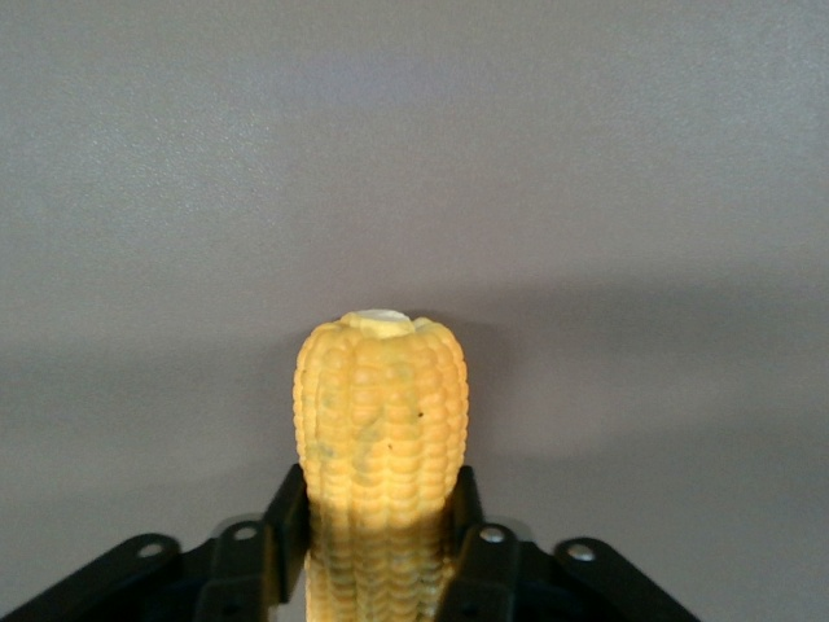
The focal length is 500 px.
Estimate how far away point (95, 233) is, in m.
0.16
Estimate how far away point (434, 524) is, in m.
0.14
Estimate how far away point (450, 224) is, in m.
0.16
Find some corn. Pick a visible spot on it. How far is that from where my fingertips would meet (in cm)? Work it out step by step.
Where the fingertips would meet: pixel (384, 495), depth ≈ 16.4 cm
Corn: pixel (381, 391), depth ≈ 12.6 cm
Forward = object depth − fingertip depth = 12.6 − 16.4 = -3.8 cm
Right of the fingertips ≈ 0.2 cm
Down from the fingertips ≈ -4.0 cm
Straight-line distance = √(forward² + right² + down²) = √((-3.8)² + 0.2² + (-4.0)²) = 5.5 cm
